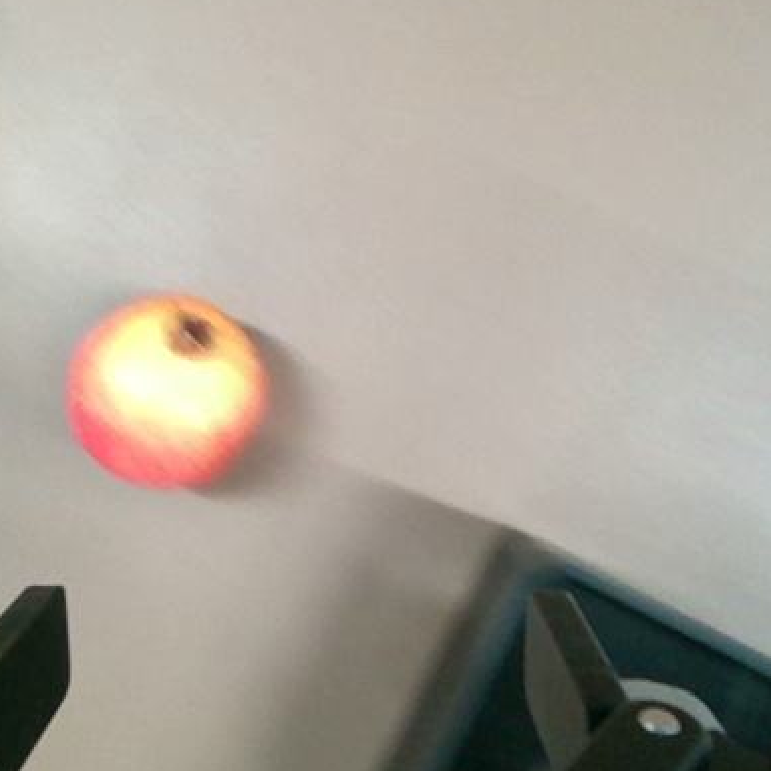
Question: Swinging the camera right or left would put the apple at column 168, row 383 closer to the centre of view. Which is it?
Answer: left

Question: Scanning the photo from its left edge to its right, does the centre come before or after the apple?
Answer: after

